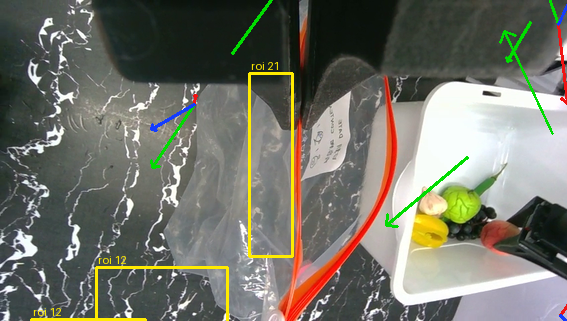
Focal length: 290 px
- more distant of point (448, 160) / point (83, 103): Point (448, 160).
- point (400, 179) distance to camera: 0.40 meters.
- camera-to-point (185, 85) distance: 0.39 meters.
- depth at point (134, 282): 0.42 meters.
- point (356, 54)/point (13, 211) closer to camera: Point (356, 54).
